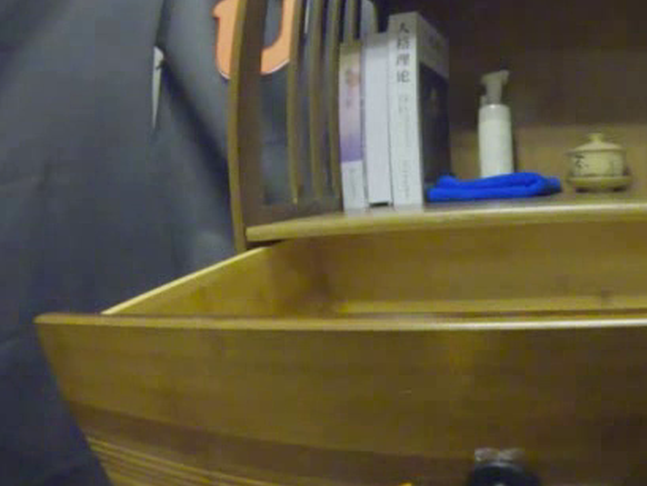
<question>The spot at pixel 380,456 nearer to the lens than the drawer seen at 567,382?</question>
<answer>No.</answer>
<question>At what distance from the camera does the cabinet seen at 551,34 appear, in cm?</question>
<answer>62.7 centimetres.</answer>
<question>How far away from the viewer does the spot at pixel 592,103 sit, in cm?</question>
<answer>61.1 centimetres.</answer>
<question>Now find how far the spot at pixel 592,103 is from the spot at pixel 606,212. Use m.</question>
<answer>0.391 metres.</answer>
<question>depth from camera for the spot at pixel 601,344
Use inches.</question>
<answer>5.0 inches.</answer>
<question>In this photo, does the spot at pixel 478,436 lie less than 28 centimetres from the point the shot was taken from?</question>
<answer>Yes.</answer>
